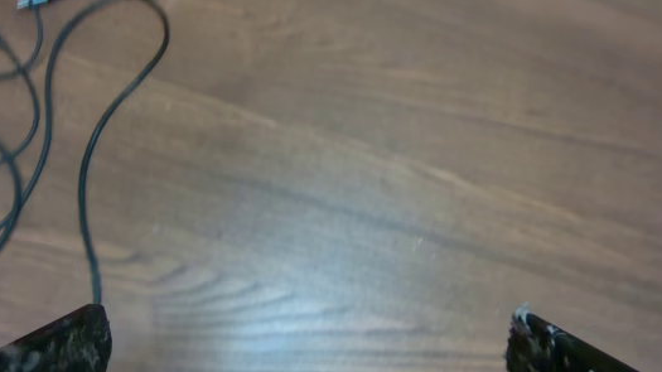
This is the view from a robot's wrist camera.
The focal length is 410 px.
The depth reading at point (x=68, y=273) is 0.310 metres.
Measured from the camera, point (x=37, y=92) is 0.355 metres away.
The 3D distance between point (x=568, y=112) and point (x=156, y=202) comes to 0.493 metres.
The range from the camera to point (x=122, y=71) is 0.384 metres.
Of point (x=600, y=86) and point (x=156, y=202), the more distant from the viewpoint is point (x=600, y=86).
